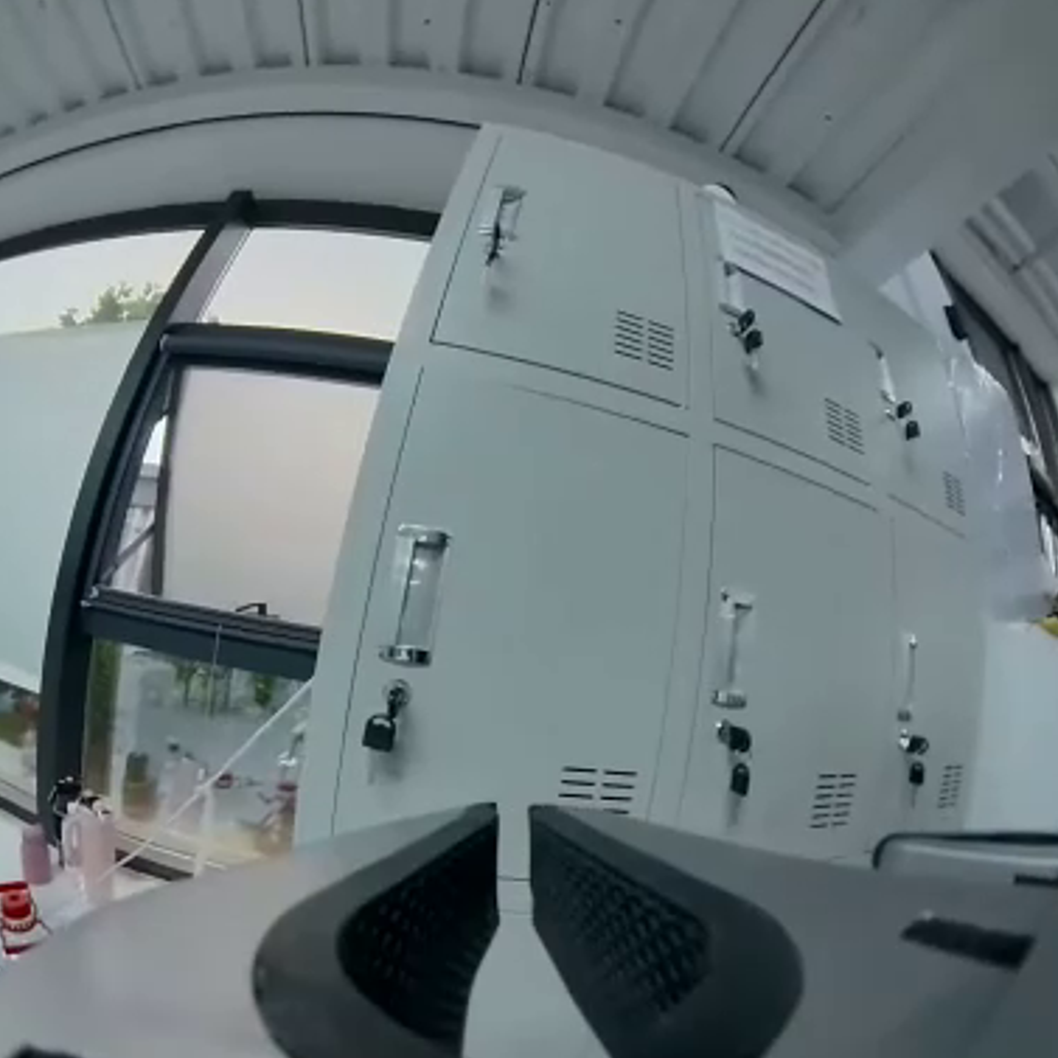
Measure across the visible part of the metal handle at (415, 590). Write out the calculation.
Actual size ≈ 10.9 cm
Opposite edges: (405, 664), (424, 528)
Size in pixels = √((424 - 405)² + (664 - 528)²) = 137 px
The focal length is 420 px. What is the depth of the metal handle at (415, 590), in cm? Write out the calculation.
Depth = focal length × actual size / size in pixels = 420 × 10.9 / 137 = 33.4 cm
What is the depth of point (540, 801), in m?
0.325
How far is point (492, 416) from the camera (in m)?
0.356
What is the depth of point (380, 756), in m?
0.308
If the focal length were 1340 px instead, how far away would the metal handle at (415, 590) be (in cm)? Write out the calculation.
Depth = focal length × actual size / size in pixels = 1340 × 10.9 / 137 = 106.6 cm
